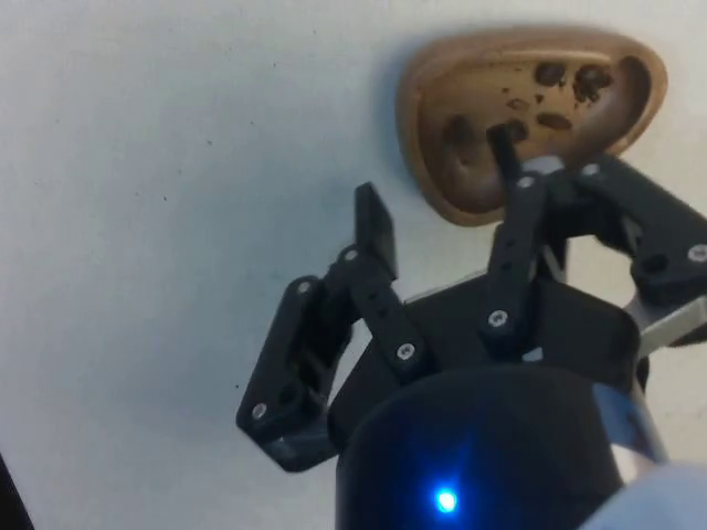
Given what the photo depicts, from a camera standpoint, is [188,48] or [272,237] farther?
[272,237]

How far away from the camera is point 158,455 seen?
0.421m

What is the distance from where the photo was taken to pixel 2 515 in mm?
477

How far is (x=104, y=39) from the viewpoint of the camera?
0.862 feet

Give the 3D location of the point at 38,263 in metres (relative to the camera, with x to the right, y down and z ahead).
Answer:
(-0.157, -0.007, 0.334)

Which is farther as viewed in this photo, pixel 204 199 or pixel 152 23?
pixel 204 199

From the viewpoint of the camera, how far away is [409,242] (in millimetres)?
309

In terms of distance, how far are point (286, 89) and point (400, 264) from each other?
9.6cm

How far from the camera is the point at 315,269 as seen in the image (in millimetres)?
323

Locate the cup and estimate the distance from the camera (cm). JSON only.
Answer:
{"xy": [558, 93], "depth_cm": 24.8}

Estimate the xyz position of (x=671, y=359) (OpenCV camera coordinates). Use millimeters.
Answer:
(157, 41, 338)

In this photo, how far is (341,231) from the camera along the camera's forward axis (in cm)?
30.8

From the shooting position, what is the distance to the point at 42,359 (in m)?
0.376

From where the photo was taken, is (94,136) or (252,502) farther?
(252,502)

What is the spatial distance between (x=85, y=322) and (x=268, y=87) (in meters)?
0.171

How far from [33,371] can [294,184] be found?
20.1 centimetres

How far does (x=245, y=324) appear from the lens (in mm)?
348

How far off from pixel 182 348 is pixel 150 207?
89 mm
